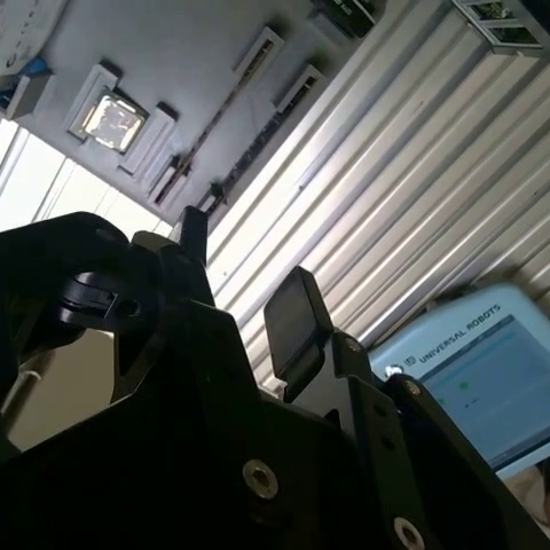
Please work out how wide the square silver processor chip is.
roughly 34 mm
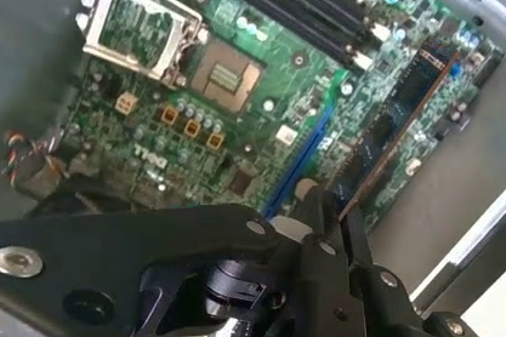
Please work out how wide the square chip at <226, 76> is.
roughly 40 mm
